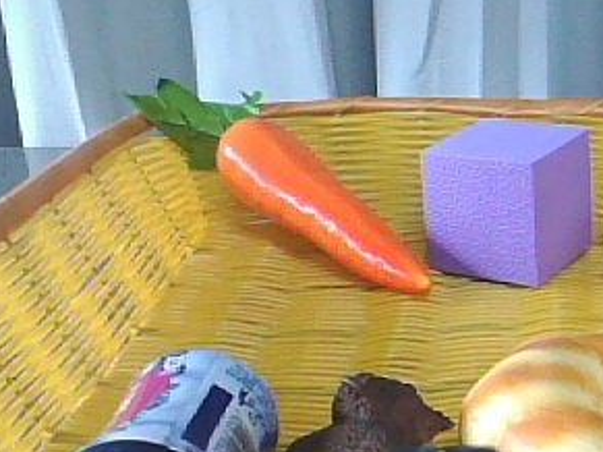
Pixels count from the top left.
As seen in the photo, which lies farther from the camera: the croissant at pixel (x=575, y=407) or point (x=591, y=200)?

It would be point (x=591, y=200).

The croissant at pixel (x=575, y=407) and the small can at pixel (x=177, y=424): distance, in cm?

~11.1 centimetres

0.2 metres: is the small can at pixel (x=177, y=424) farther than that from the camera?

Yes.

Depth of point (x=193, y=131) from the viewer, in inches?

The depth is 21.4 inches.

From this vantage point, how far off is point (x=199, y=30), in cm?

Close to 77.5 centimetres.

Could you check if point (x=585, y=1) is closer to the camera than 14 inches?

No.

